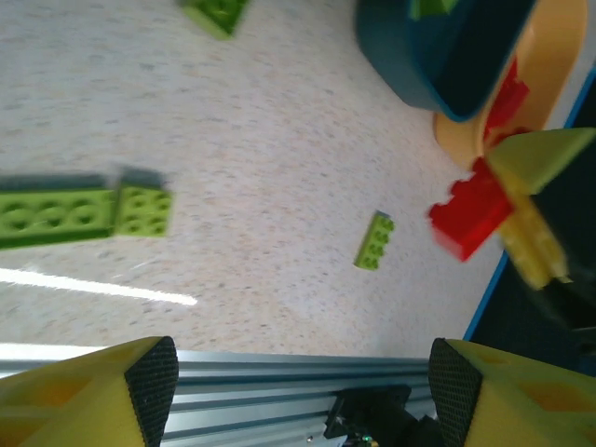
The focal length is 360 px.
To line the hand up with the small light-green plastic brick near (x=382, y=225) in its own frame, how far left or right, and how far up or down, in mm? Right: 89 millimetres, down: 117 millimetres.
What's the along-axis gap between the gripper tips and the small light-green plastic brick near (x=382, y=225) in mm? 299 millimetres.
